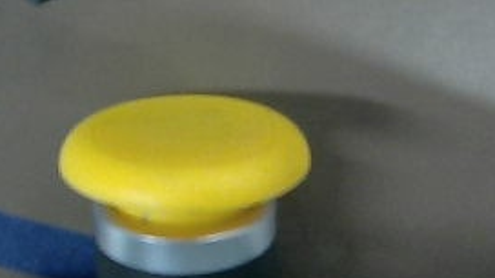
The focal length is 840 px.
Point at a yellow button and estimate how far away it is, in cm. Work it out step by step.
Pixel: (188, 162)
Opposite edges: (63, 172), (307, 153)
Size in pixels = √((307 - 63)² + (172 - 153)²) = 245 px
True size ≈ 3.8 cm
Depth = focal length × true size / size in pixels = 840 × 3.8 / 245 = 13.0 cm
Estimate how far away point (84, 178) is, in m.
0.127
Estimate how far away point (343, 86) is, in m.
0.154
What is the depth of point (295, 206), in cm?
15.7
